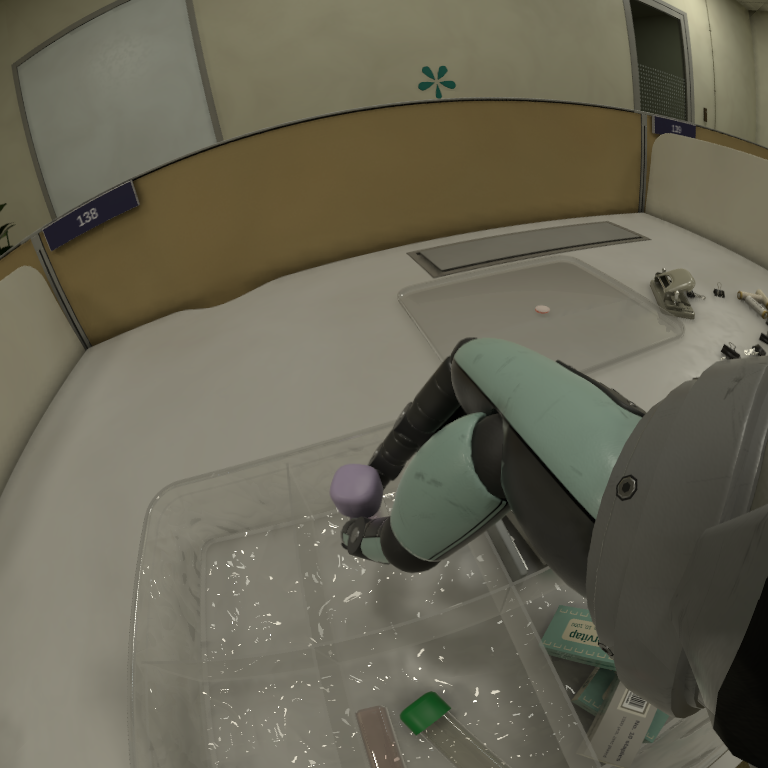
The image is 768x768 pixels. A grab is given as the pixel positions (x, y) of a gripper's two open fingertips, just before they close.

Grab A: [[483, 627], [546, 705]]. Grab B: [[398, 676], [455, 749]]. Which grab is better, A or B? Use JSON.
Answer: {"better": "B", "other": "misses"}

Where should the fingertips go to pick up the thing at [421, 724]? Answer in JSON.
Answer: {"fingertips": [[403, 688], [449, 737]]}

